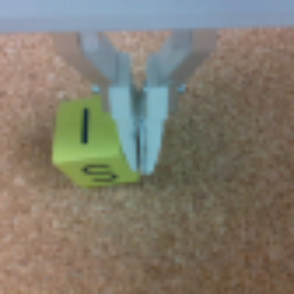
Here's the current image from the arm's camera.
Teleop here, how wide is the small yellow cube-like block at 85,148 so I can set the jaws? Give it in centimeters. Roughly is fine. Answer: 3cm
